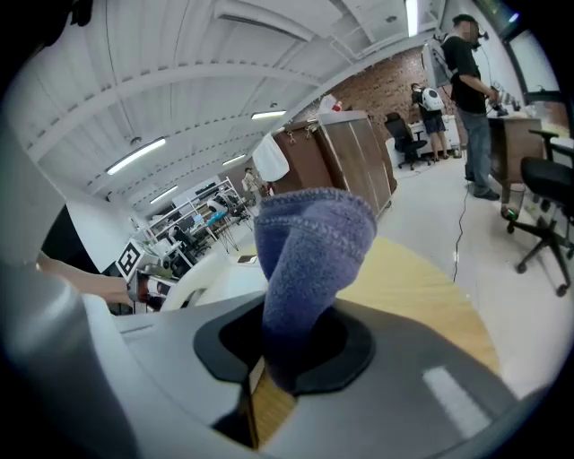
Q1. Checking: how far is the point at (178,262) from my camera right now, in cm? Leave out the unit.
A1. 225.6

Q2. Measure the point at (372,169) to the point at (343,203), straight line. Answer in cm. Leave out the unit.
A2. 122.4

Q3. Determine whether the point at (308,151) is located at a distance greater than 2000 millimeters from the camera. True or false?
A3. false

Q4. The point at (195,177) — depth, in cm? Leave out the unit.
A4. 415.8

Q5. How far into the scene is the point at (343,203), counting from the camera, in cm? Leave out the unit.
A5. 6.6

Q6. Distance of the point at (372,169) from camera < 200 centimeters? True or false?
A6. true

